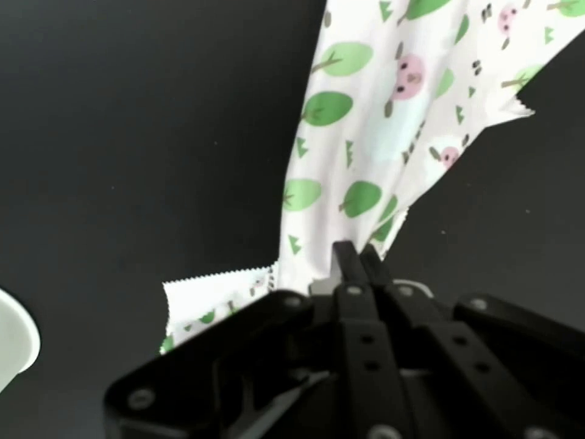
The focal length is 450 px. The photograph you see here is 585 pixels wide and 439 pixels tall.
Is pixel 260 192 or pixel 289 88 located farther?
pixel 260 192

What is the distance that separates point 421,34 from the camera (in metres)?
0.18

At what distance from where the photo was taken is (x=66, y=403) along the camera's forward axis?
13.12 inches

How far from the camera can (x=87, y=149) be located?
0.24 m

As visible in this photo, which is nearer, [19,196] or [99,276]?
[19,196]

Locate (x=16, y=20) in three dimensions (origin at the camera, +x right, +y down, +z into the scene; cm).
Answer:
(-12.9, -9.3, 20.6)

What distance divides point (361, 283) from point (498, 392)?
0.184ft

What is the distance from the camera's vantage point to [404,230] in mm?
259

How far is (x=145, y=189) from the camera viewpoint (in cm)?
24.8

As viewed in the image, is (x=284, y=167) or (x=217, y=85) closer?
(x=217, y=85)

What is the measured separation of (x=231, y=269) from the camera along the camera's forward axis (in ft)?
0.90

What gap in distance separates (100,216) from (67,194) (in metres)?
0.02

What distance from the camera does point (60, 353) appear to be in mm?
309

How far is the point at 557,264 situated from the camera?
0.892ft

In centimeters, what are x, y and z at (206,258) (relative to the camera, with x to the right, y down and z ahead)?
(-5.3, 2.4, 27.0)

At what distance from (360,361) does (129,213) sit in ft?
0.65

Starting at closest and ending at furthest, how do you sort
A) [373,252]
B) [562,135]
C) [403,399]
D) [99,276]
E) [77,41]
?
[403,399] < [373,252] < [77,41] < [562,135] < [99,276]

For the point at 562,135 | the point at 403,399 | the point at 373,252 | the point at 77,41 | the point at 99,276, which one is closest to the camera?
the point at 403,399

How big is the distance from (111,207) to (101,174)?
20 millimetres

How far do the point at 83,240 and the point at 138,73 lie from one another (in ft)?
0.35

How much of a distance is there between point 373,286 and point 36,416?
332mm

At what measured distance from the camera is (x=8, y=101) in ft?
0.73

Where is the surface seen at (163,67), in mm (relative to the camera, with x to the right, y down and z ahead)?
(-63, -74, 216)
